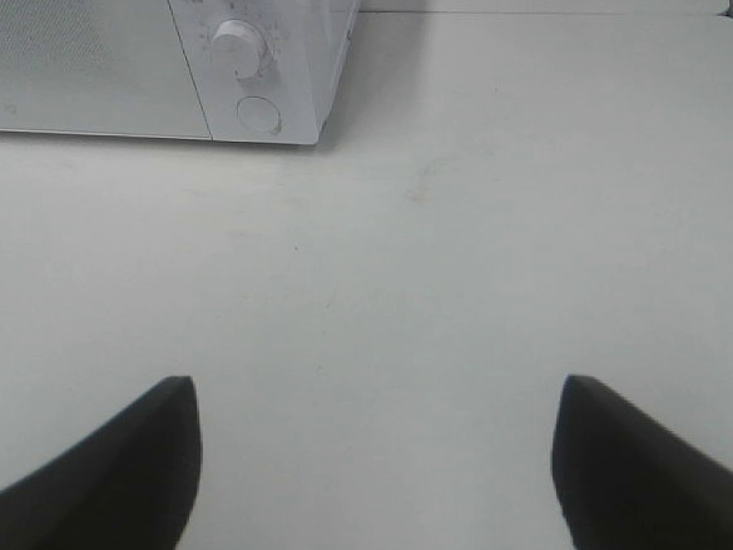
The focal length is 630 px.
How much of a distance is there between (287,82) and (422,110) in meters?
0.142

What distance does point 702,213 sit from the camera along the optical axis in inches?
18.20

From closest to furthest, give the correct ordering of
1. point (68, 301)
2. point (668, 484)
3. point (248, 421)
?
point (668, 484) < point (248, 421) < point (68, 301)

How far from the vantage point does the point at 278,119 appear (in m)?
0.503

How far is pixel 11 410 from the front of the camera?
39.3cm

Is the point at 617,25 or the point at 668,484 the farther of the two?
the point at 617,25

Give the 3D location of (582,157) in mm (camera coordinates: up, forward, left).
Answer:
(97, 511, -177)

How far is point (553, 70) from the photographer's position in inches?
23.30

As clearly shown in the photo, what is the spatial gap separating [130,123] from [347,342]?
282 millimetres

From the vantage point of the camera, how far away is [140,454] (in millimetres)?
94

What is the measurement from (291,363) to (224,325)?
5.7cm

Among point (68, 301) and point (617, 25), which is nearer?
point (68, 301)

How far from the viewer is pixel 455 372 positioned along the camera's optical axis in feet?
1.276

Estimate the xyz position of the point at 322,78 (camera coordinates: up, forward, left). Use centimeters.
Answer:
(16.1, 50.8, 3.6)

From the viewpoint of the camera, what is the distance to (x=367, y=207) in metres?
0.489

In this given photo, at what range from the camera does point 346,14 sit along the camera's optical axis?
58.3cm

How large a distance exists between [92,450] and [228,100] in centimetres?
44.4

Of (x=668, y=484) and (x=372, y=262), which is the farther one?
(x=372, y=262)

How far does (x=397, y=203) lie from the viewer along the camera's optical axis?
1.603ft

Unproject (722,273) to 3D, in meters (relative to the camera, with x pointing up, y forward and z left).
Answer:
(0.001, 0.426, -0.241)

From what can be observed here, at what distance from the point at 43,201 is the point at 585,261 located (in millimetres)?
428

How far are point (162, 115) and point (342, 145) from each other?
0.151 metres

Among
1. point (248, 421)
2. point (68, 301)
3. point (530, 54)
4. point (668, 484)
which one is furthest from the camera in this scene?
point (530, 54)
